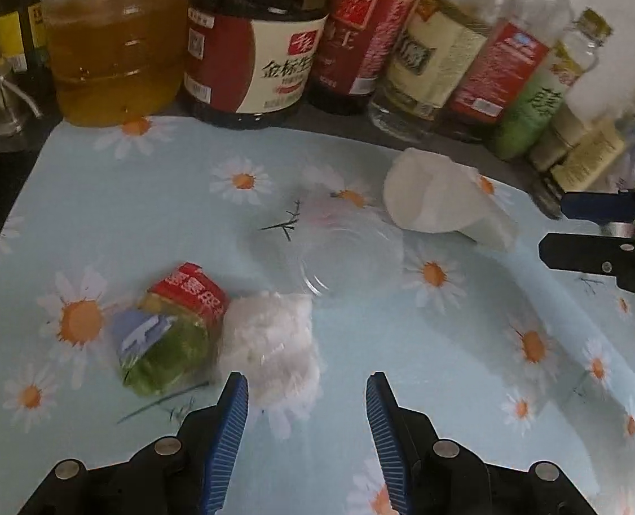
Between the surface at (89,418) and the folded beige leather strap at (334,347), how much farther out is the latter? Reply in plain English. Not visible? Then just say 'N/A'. N/A
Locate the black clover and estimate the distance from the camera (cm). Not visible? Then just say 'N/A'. N/A
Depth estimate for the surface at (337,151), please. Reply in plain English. The depth is 26.4cm.
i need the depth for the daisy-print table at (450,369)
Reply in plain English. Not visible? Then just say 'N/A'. Approximately 19.8cm.
